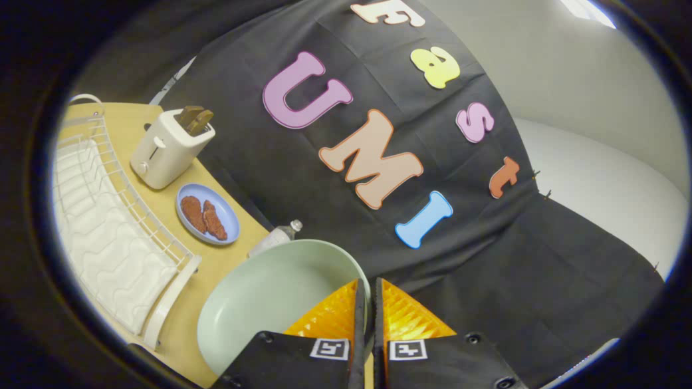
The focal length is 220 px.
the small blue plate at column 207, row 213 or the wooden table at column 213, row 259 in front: the wooden table
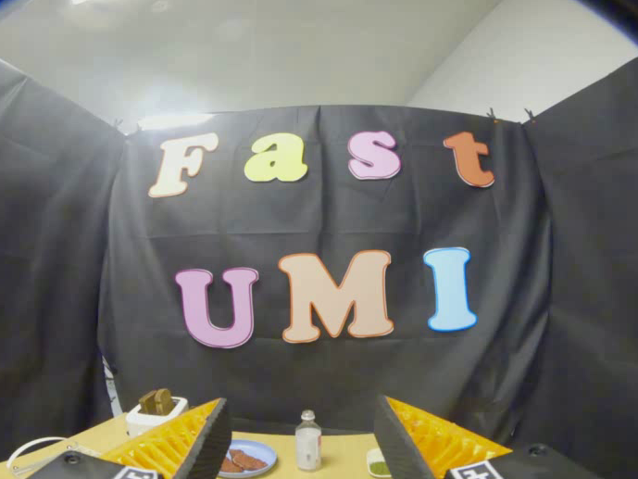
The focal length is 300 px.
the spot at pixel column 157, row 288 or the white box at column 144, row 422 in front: the white box at column 144, row 422
